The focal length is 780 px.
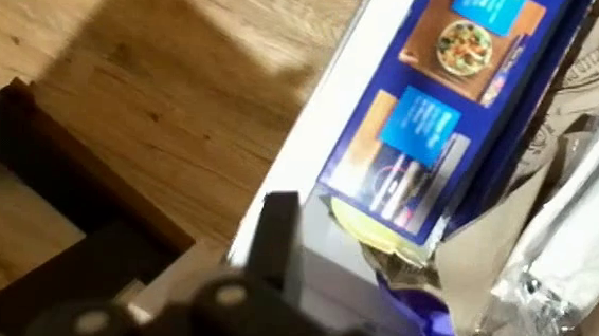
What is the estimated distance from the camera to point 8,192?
4.101 ft

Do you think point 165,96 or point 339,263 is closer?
point 339,263

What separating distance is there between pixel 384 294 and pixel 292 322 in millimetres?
296

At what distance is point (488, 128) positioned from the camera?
1.084 feet

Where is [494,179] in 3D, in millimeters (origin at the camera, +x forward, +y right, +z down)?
(350, 90, 5)

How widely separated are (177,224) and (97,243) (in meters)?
0.20

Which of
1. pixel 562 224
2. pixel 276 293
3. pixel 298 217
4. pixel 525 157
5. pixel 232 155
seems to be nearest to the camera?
pixel 276 293

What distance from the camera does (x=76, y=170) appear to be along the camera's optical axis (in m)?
1.14

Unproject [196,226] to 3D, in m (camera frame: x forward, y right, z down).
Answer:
(1.211, -0.155, 0.089)

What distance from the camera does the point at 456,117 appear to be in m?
0.33

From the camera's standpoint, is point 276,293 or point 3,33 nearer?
point 276,293

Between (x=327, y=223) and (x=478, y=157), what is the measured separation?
9.0cm

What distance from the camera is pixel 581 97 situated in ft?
1.18

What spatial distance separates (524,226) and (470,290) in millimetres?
37

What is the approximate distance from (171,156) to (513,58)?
922 mm

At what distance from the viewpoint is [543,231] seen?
32.0cm

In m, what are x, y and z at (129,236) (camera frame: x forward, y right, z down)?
(1.111, -0.234, 0.094)

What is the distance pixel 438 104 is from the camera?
1.098 ft

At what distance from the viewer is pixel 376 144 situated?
0.34 meters

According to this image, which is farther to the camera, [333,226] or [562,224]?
[333,226]

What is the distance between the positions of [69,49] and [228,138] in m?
0.28

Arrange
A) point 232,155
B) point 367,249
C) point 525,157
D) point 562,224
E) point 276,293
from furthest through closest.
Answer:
point 232,155
point 367,249
point 525,157
point 562,224
point 276,293

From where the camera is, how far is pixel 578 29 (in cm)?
33.9
